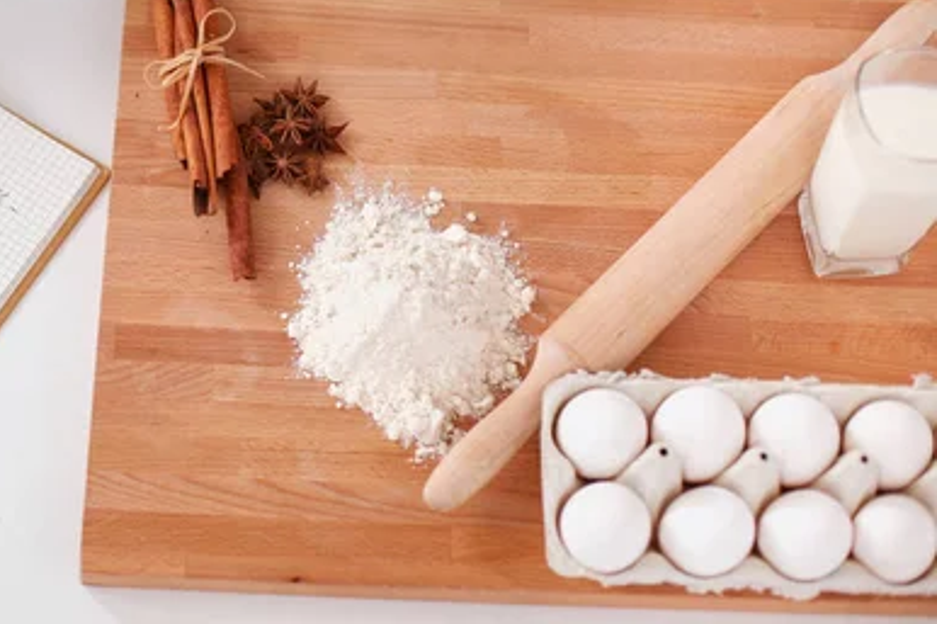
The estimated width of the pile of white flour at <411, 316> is 12.6 cm.
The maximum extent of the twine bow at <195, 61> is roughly 7.1 cm.
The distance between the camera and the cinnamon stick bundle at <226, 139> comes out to 112.7 cm.
